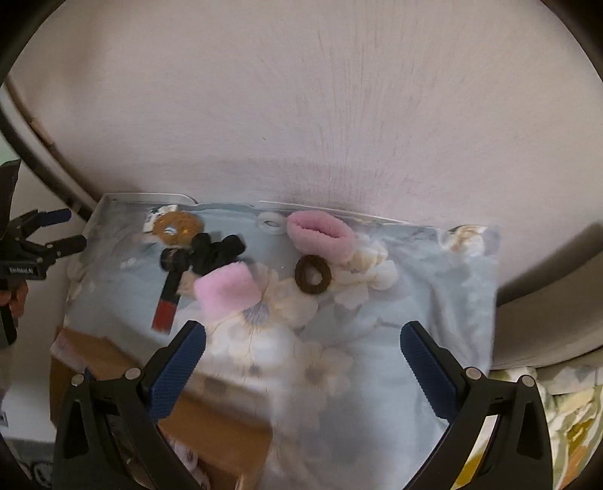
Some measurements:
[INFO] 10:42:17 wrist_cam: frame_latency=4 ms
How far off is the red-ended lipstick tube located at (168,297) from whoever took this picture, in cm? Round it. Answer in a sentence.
The red-ended lipstick tube located at (168,297) has a depth from the camera of 26 cm.

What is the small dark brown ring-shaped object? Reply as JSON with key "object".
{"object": "hair tie"}

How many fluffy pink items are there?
There are two fluffy pink items.

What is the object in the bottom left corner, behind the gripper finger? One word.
Box

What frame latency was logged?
4 ms

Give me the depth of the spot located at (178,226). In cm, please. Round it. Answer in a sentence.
In this image, the depth of the spot located at (178,226) is roughly 29 cm.

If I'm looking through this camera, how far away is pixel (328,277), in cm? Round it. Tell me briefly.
The camera sees pixel (328,277) at a depth of 26 cm.

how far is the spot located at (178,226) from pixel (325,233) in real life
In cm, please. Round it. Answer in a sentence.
Going straight from pixel (325,233) to the spot located at (178,226) covers 19 cm.

